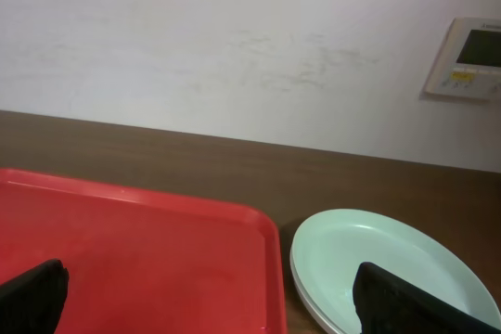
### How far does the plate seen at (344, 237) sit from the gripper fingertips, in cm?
31.4

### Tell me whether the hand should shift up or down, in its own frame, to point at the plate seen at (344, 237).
down

